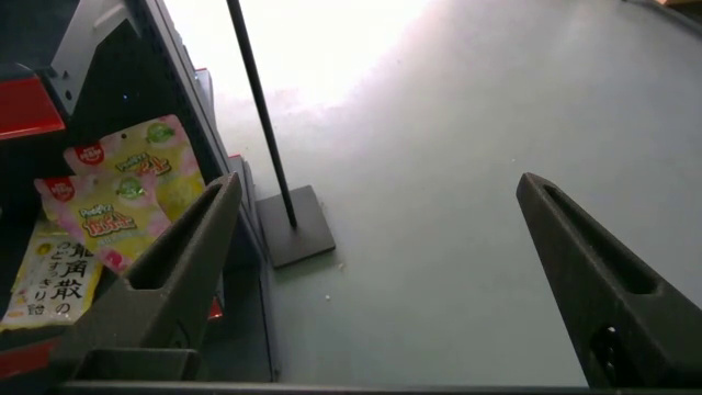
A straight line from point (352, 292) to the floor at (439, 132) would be 0.83m long.
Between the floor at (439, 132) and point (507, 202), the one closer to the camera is point (507, 202).
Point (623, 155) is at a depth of 1.50m.
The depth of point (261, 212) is 1.28m.
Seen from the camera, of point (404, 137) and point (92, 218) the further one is point (404, 137).
